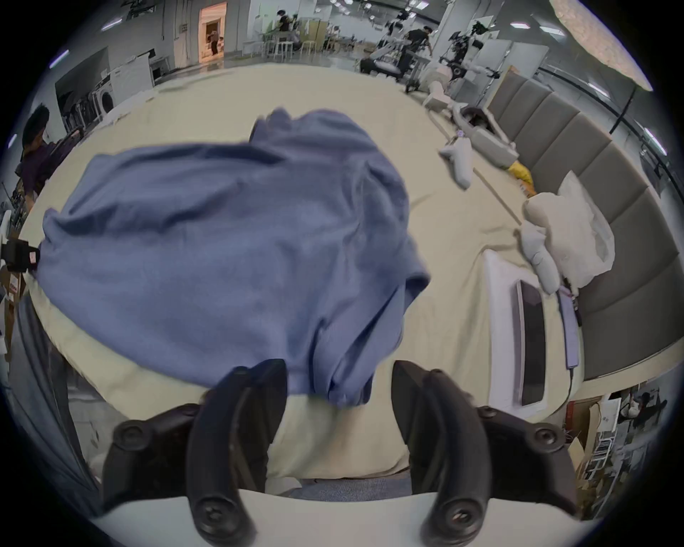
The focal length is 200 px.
Tell me how far into the scene the surface at column 461, row 152 sits, measured from the camera. I need it in m. -> Around 0.281 m.
Is it the case that the surface at column 503, row 335 lies farther from the camera than the surface at column 395, row 377? Yes or no? -> yes
how far away is the surface at column 197, row 282 from the camera in this shot
I need it in m. -> Maybe 0.138 m.
Distance of the surface at column 271, row 317 from the lens? I need it in m. -> 0.143 m, roughly.
